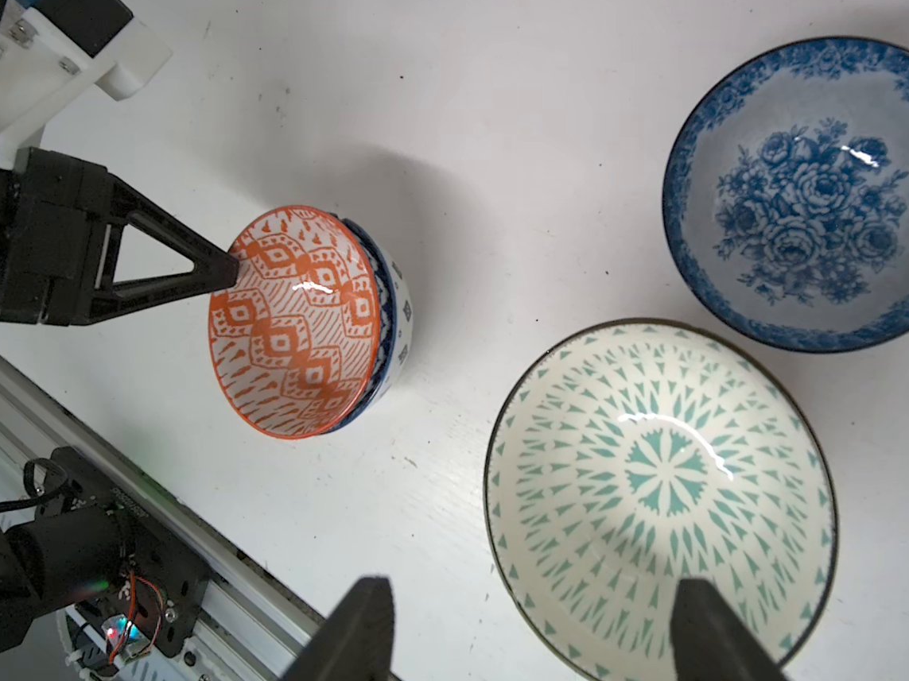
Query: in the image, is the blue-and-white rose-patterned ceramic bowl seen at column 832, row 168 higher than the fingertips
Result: yes
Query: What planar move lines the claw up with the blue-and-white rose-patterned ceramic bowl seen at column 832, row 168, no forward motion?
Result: right: 5.6 inches; up: 1.1 inches
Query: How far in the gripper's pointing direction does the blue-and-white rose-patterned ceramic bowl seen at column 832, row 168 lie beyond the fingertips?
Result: approximately 7.3 inches
